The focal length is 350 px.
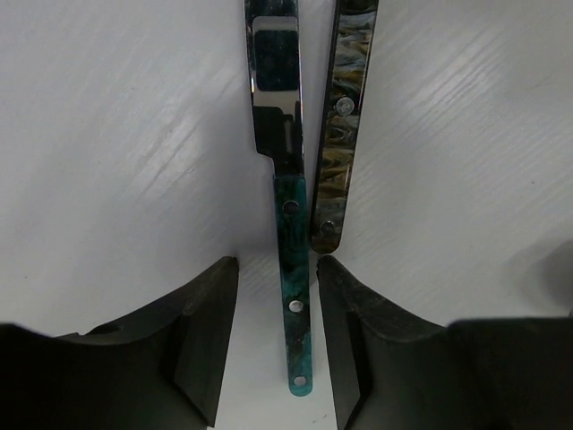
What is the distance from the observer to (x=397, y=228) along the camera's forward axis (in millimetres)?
144

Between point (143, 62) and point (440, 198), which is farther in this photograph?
point (440, 198)

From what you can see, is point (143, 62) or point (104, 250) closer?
point (143, 62)

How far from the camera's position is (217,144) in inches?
5.01

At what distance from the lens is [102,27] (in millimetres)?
111

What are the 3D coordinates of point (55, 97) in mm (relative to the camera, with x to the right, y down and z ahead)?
(-80, -42, 118)

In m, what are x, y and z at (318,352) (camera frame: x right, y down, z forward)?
(0.014, 0.065, 0.171)

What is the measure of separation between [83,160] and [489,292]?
0.588 ft

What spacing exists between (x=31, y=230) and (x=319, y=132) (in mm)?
121

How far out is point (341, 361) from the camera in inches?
2.92

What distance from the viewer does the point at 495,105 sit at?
0.125 metres

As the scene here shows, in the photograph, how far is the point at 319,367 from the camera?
176mm

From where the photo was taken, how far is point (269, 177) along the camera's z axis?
0.133 m

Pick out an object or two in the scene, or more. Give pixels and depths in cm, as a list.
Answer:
- dark-handled knife [336,152]: 12.6 cm
- teal-handled knife [291,296]: 14.7 cm

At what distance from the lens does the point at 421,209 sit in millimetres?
141

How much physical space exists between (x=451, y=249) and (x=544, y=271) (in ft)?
0.154

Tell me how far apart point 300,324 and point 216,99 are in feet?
0.322
